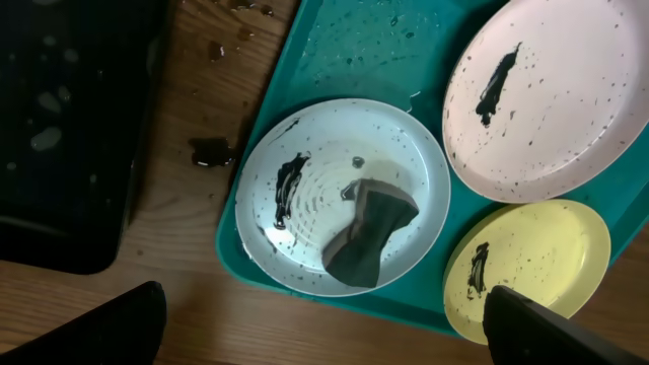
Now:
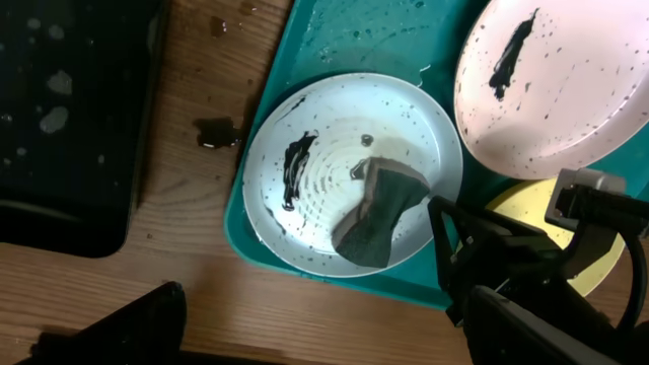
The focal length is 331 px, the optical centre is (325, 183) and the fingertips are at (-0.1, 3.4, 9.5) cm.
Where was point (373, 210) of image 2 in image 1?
[363, 230]
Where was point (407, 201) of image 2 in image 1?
[396, 222]
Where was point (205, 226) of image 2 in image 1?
[196, 243]
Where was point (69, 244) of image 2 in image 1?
[58, 260]
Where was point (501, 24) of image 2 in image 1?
[487, 56]
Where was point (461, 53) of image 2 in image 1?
[449, 81]
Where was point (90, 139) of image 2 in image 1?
[84, 159]
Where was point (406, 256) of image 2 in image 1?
[395, 276]
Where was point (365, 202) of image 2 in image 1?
[355, 223]
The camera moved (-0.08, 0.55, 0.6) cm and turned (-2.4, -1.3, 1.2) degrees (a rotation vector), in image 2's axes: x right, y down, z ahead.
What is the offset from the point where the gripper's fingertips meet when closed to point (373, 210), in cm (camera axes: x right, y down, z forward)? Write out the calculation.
Match in image 1: (363, 230)
Lens distortion: small
Corrected for the turn = (363, 230) rotated by (2.4, 1.3, -1.2) degrees = (371, 215)
Parallax in y = 215 - 210 = 5 px, too small to triangulate
Estimated depth ≈ 28.1 cm
Right of the camera = (x - centre x) × depth / focal length = (373 - 325) × 28.1 / 331 = 4.1 cm
Down from the camera = (y - centre y) × depth / focal length = (210 - 183) × 28.1 / 331 = 2.3 cm
From the fingertips = (right, down, depth) - fingertips = (4.1, 2.3, 28.1) - (-0.1, 3.4, 9.5) = (4.2, -1.1, 18.6) cm
Is that point where the fingertips would close? no
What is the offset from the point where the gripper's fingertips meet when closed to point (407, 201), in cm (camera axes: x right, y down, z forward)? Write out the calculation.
Match in image 1: (396, 222)
Lens distortion: small
Corrected for the turn = (396, 222) rotated by (2.4, 1.3, -1.2) degrees = (404, 207)
Parallax in y = 207 - 201 = 6 px, too small to triangulate
Estimated depth ≈ 27.1 cm
Right of the camera = (x - centre x) × depth / focal length = (407 - 325) × 27.1 / 331 = 6.7 cm
Down from the camera = (y - centre y) × depth / focal length = (201 - 183) × 27.1 / 331 = 1.5 cm
From the fingertips = (right, down, depth) - fingertips = (6.7, 1.5, 27.1) - (-0.1, 3.4, 9.5) = (6.8, -1.9, 17.6) cm
Is that point where the fingertips would close? no
